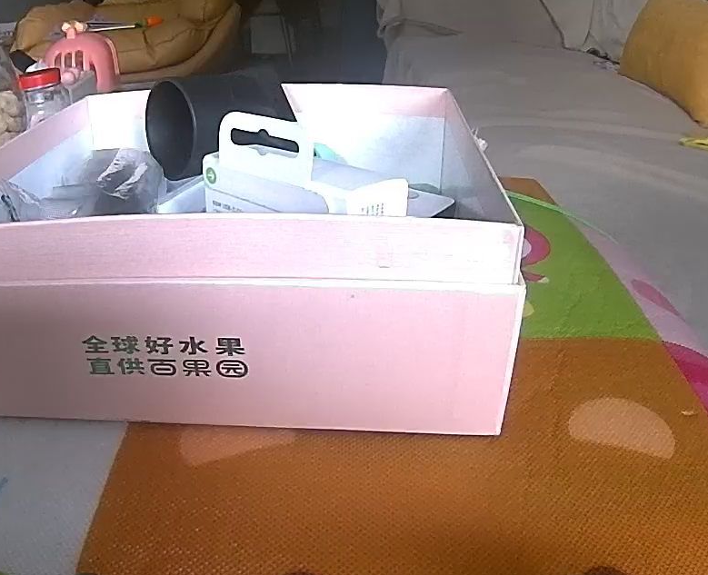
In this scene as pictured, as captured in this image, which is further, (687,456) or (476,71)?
(476,71)

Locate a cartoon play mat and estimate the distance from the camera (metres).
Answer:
[595,501], 0.174 metres

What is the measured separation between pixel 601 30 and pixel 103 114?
185.3 centimetres

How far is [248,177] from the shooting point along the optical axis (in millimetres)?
205

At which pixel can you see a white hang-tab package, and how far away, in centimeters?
[273,174], 20.3 centimeters

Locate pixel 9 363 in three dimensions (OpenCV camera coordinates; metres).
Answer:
(-0.107, 0.020, 0.191)

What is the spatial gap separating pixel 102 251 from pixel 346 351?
73 millimetres

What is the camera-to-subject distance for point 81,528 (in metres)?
0.163

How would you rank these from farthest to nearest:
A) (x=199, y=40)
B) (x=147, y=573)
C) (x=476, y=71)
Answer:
(x=199, y=40)
(x=476, y=71)
(x=147, y=573)

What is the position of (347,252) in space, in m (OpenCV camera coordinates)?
(-0.002, -0.009, 0.174)

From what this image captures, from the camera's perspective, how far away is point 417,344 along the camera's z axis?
184mm

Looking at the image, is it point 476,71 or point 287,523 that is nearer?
point 287,523

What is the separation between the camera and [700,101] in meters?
1.141

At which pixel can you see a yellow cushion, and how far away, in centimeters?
(691, 43), 116.2 centimeters

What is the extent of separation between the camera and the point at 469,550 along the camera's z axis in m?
0.159

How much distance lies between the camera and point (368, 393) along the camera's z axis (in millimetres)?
191

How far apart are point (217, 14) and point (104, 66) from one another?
91.4cm

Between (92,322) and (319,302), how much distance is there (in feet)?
0.216

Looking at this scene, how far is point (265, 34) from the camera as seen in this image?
12.358ft

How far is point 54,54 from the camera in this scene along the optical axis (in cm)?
115.9

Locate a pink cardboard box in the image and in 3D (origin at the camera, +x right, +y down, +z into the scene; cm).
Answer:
[214, 338], at (-3.9, 1.4, 18.5)
